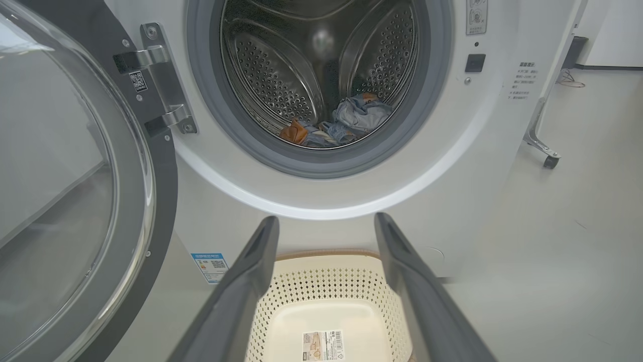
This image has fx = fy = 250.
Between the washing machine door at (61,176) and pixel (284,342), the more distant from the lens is pixel (284,342).
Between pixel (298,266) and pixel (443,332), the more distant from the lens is pixel (298,266).
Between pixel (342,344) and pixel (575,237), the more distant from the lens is pixel (575,237).
